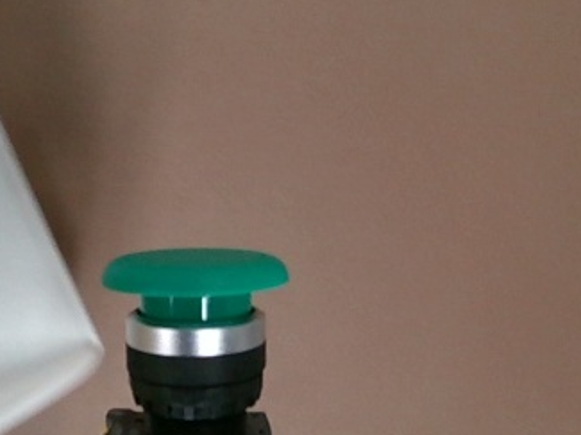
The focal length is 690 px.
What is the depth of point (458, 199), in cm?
41.5
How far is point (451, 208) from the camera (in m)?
0.415
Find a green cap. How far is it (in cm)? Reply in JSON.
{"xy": [192, 287], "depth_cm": 14.1}
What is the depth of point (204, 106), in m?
0.382
